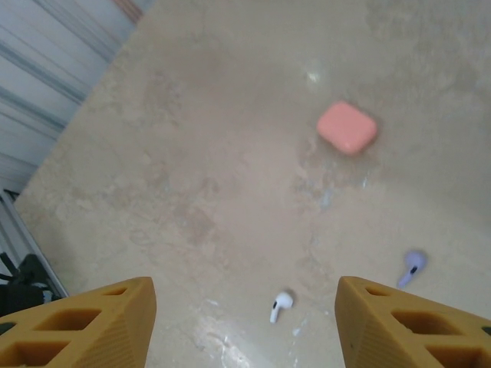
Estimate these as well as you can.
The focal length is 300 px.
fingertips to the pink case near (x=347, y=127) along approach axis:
240 mm.
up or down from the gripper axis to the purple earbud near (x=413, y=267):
Down.
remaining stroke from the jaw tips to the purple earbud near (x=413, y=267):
129 mm.
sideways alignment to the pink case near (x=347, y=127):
Right by 104 mm.
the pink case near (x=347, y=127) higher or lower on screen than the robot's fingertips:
Higher.
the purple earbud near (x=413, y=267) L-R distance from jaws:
Right by 141 mm.
